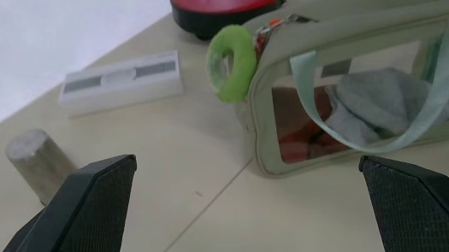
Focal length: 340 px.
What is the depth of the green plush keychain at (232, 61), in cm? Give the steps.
Physical size ≈ 6.9 cm
Edges: (232, 25), (232, 103)
Apparent size = 103 - 25 = 78 px
Depth = focal length × physical size / apparent size = 340 × 6.9 / 78 = 30.1 cm
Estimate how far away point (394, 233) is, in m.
0.09
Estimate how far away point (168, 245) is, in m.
0.34
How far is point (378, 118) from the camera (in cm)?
33.9
